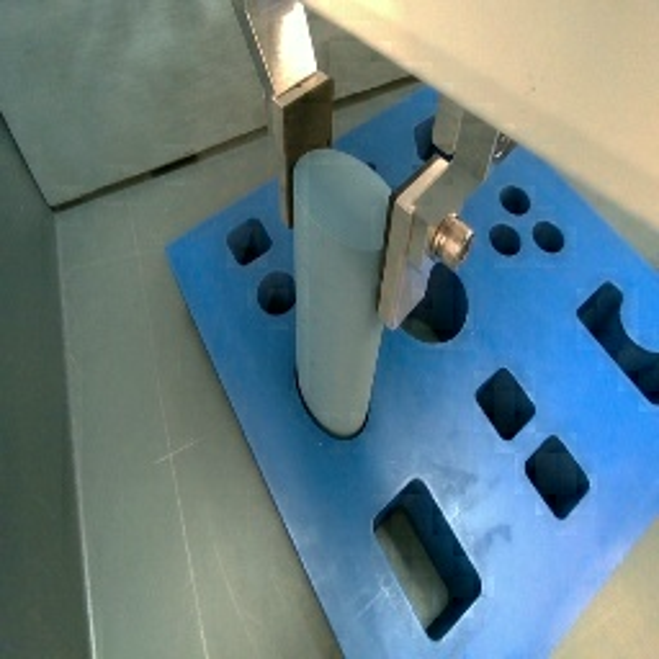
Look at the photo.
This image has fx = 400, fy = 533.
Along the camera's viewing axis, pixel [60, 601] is 20.2cm out.
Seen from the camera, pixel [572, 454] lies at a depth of 18.9cm.
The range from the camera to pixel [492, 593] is 16.7cm.
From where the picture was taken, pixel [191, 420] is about 25.1cm away.
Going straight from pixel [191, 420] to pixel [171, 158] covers 17.3cm.
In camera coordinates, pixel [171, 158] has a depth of 32.8cm.
